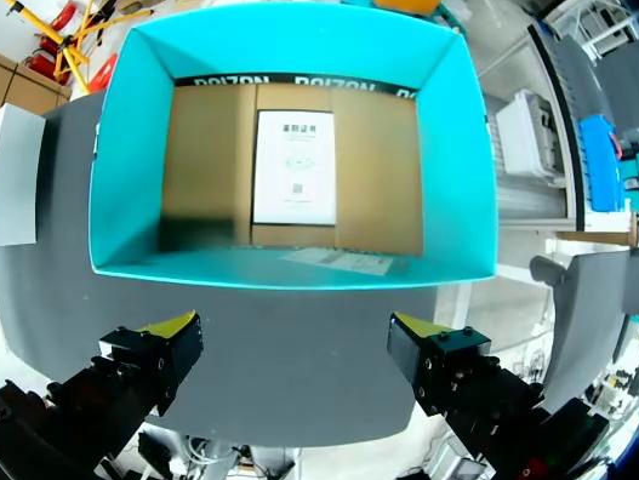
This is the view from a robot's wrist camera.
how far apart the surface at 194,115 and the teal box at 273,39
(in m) Looks like 0.167 m.
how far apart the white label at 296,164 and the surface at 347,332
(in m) Looks like 0.255 m.
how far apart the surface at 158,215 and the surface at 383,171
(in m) Looks like 0.330 m.
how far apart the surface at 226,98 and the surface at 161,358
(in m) Looks like 0.367 m.
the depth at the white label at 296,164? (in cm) I'd say 34.1 cm.
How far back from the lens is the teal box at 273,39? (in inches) 9.3 in from the camera.
